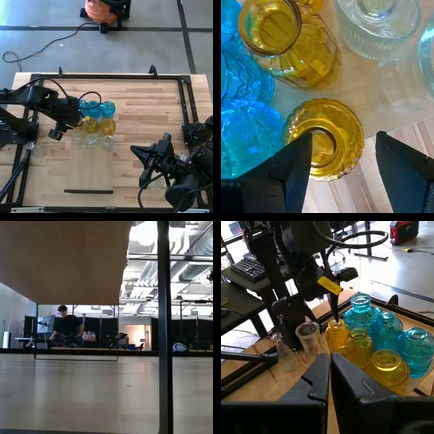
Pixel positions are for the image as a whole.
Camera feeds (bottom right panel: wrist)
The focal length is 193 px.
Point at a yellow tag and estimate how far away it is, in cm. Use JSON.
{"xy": [329, 283], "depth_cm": 33.7}
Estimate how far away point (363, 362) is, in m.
0.399
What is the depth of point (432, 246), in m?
3.108
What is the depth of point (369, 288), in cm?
261.2
